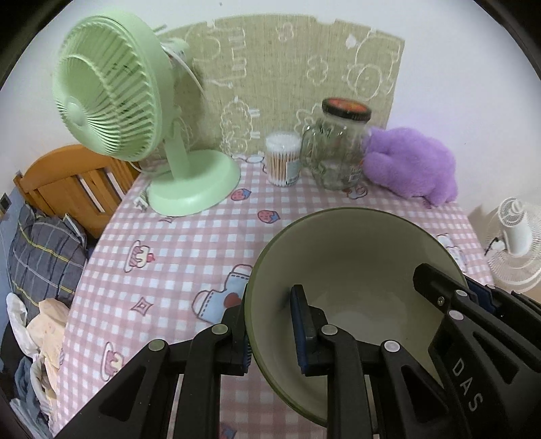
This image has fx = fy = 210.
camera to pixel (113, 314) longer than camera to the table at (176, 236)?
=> No.
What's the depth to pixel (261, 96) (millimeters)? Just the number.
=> 305
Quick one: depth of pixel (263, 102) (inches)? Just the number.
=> 12.4
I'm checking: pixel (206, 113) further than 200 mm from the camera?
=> Yes.
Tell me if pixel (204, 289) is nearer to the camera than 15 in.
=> Yes.
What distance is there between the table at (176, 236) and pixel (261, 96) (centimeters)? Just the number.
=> 27.3
